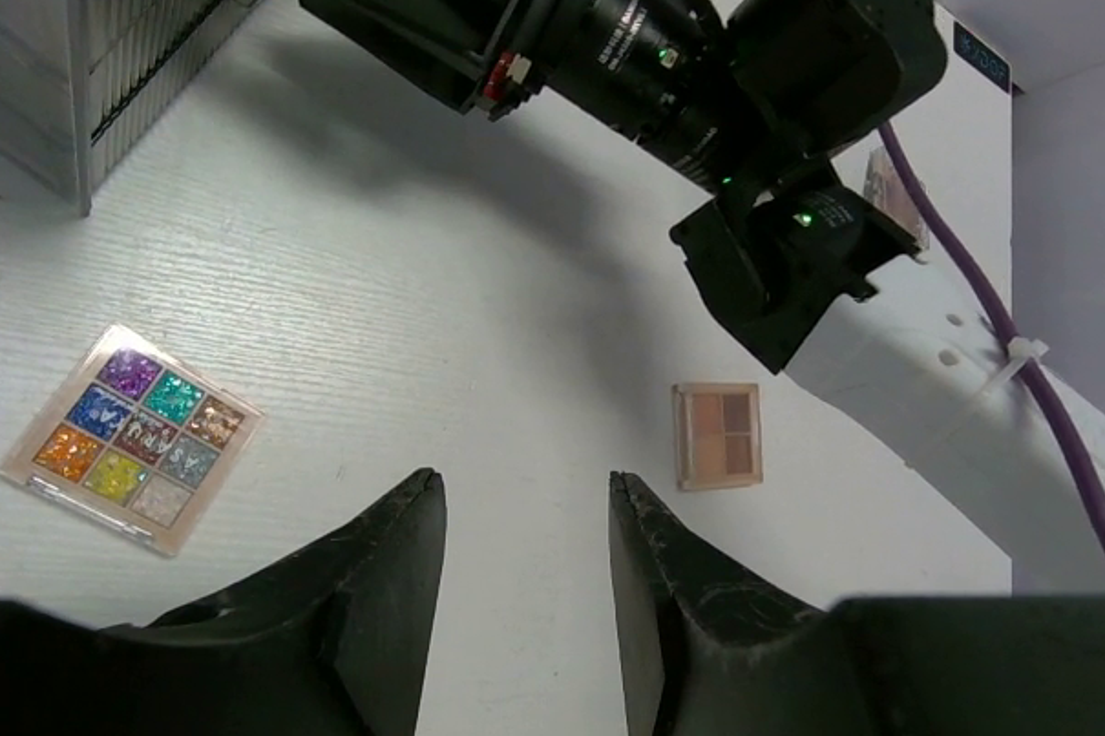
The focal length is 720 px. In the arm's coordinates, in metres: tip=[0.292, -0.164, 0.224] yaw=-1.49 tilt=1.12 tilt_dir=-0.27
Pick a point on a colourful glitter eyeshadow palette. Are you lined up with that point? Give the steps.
Colourful glitter eyeshadow palette: at (136, 444)
Spot straight below the gripper: (269, 491)
Offset right in the image ≈ -0.055 m
Offset up in the image ≈ 0.018 m
Image right, in the arm's axes = (cos(yaw), sin(yaw)) = (cos(-1.49), sin(-1.49)) = (0.081, -0.997)
Image up, in the arm's axes = (-sin(yaw), cos(yaw)) = (0.997, 0.081)
Move = offset right * image right + offset up * image up = -0.055 * (0.081, -0.997) + 0.018 * (0.997, 0.081) = (0.013, 0.056) m
Goal = tip + move = (0.292, -0.164) + (0.013, 0.056) = (0.305, -0.108) m
Distance to move = sqrt(0.013^2 + 0.056^2) = 0.057 m
Lined up (within 0.02 m)? 0.057 >= 0.02, so no
